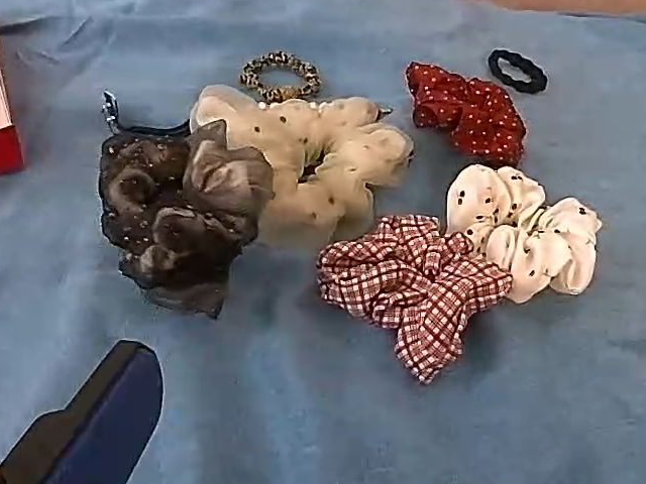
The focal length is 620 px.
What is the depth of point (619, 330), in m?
0.32
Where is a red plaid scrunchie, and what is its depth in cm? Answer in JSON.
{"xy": [416, 281], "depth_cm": 30.2}
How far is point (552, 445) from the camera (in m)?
0.26
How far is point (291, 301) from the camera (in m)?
0.31
